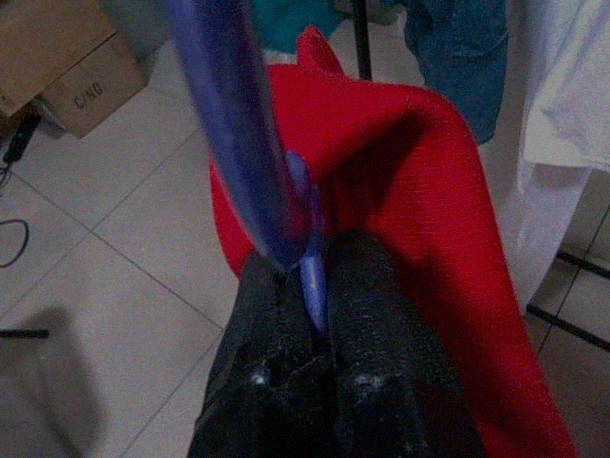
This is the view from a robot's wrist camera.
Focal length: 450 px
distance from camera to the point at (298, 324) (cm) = 6.8
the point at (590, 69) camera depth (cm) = 38.2
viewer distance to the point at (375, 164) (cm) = 10.2
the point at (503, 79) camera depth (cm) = 50.6
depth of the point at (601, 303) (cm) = 92.2
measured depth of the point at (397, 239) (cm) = 10.5
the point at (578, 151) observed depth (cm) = 43.2
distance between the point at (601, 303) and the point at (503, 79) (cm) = 63.9
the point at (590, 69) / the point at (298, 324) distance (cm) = 42.1
